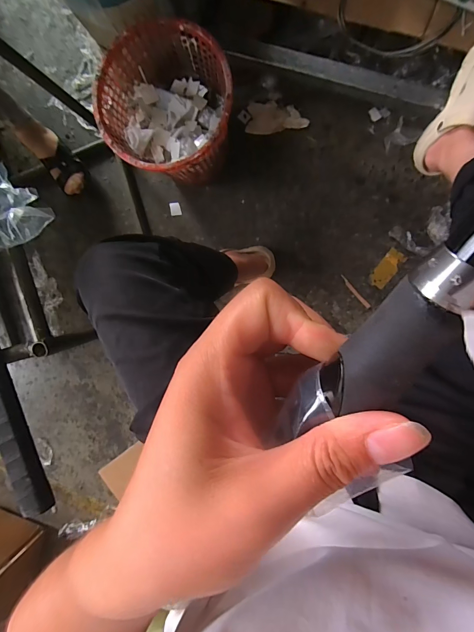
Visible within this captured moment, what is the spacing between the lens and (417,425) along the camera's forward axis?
0.095 meters

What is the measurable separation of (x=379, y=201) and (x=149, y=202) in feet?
2.073

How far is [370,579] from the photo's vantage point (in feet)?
0.623

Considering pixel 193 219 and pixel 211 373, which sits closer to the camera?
pixel 211 373

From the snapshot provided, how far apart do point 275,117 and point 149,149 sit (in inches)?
13.49

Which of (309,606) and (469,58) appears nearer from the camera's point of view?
(309,606)

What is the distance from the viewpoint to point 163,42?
649mm

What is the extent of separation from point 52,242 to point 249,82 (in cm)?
72.7

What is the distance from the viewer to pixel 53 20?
89.7cm

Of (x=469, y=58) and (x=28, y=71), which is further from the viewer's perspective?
(x=28, y=71)

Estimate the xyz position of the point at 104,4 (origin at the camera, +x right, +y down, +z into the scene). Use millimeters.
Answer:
(-261, -615, 634)

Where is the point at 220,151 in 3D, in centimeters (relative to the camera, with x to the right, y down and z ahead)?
(-4.5, -45.2, 88.3)

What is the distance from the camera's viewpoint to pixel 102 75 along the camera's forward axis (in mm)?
653

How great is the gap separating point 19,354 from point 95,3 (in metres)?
0.693

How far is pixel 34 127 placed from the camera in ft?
2.675

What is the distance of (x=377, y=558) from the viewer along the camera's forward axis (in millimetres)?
203

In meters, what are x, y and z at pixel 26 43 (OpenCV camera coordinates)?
(-0.603, -0.783, 0.921)

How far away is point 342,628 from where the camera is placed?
0.570 feet

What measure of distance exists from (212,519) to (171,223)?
2.973 feet

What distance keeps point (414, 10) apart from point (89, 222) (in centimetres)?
93.3

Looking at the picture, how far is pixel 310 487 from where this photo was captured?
0.099 m

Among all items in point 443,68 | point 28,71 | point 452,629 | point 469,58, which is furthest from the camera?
point 443,68

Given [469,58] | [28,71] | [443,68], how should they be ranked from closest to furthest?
[469,58] → [28,71] → [443,68]
